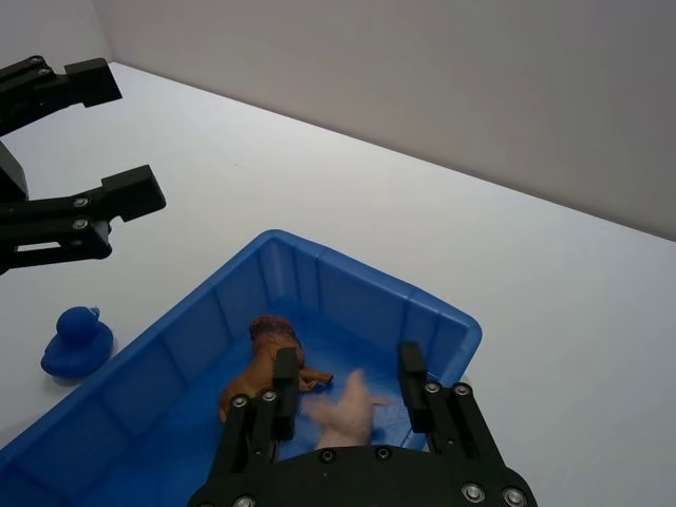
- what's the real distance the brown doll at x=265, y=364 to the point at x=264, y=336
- Approx. 2.1 centimeters.
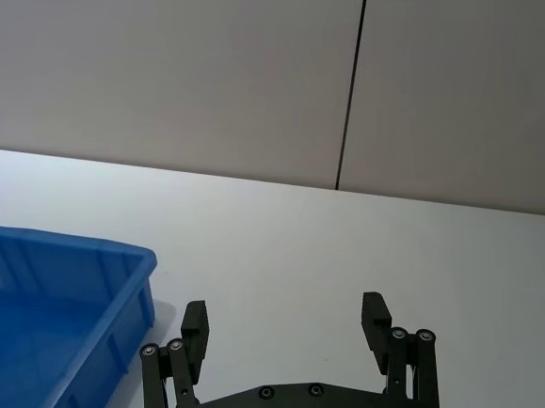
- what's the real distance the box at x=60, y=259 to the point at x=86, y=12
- Approx. 33.8 centimeters.
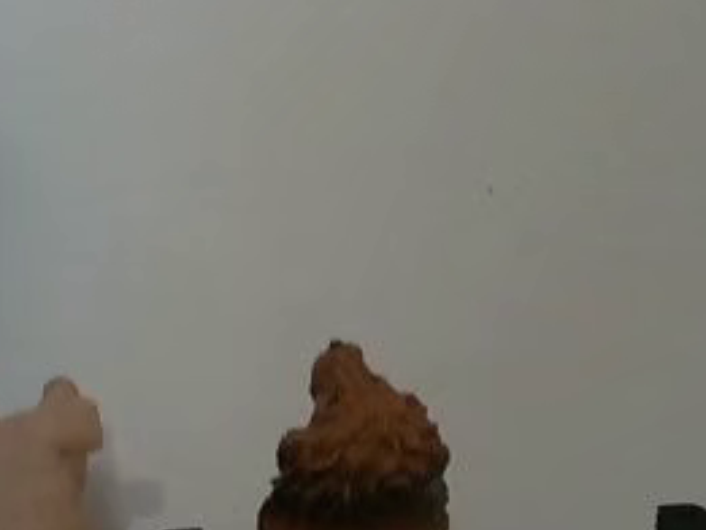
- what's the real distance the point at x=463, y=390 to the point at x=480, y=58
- Approx. 10.5 centimeters.
